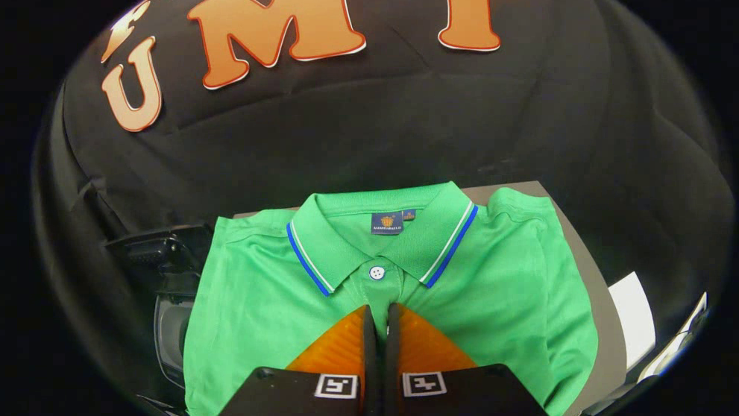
the surface at (423,180) depth ... 69.9 centimetres
the surface at (447,139) distance to camera ... 60.0 centimetres
nearer to lens (the surface at (348,61) / the surface at (362,123)) ... the surface at (348,61)
distance camera to the surface at (291,159) ... 61.5 centimetres
